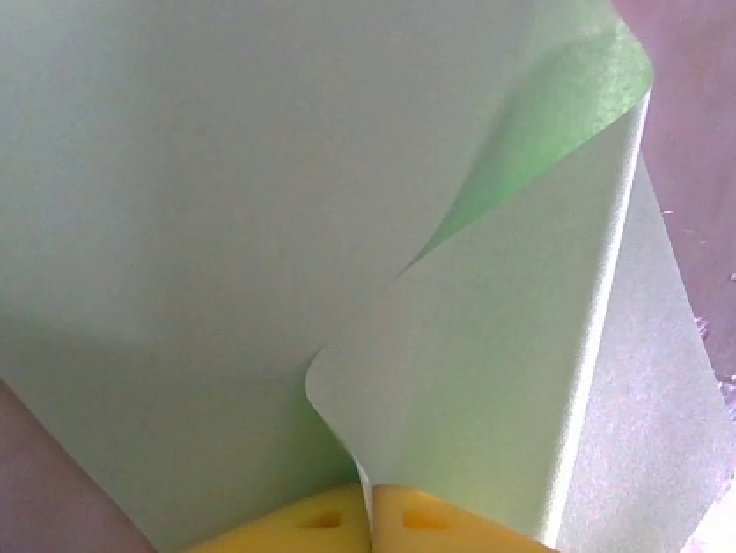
I need to know: is pixel (243, 71) over 10 centimeters from the camera?
Options: No | Yes
No
Guess how far pixel (678, 465) is from the lens.
Options: 6.9 centimeters | 3.4 centimeters | 14.1 centimeters
14.1 centimeters
Which of pixel (300, 222) and pixel (655, 145) is at the front, depth-wise?
Options: pixel (655, 145) | pixel (300, 222)
pixel (300, 222)
